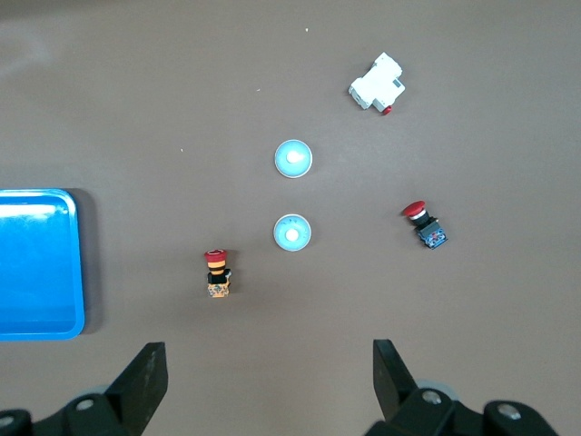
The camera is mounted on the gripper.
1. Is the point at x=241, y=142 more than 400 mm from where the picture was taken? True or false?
true
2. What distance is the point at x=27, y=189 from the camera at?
584 mm
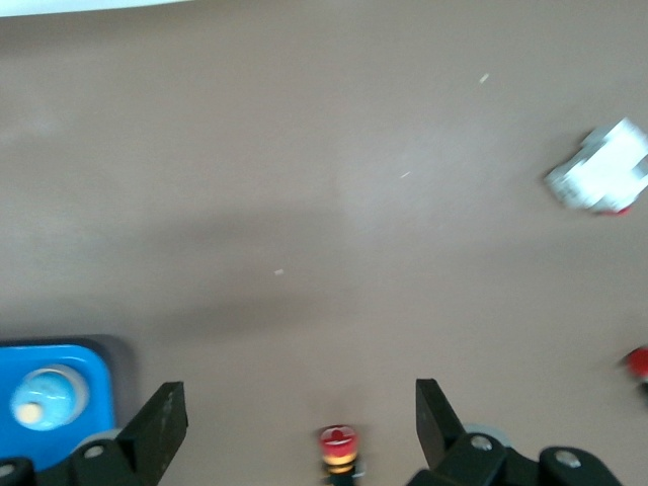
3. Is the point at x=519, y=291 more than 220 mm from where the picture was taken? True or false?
true
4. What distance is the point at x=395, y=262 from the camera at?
419 mm
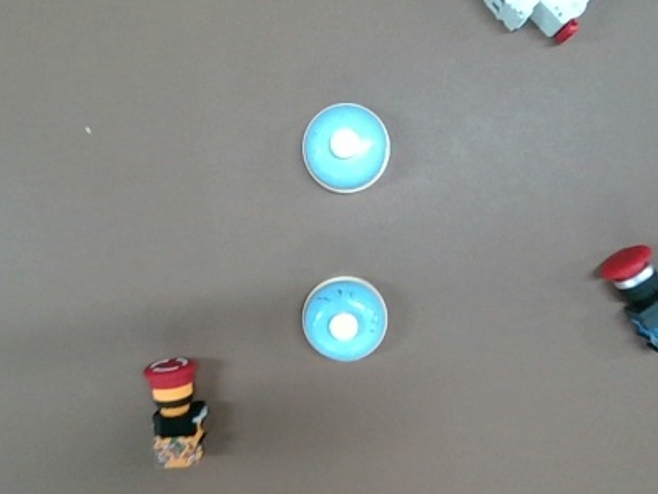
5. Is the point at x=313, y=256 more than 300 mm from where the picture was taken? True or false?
true
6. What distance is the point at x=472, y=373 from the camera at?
488 mm
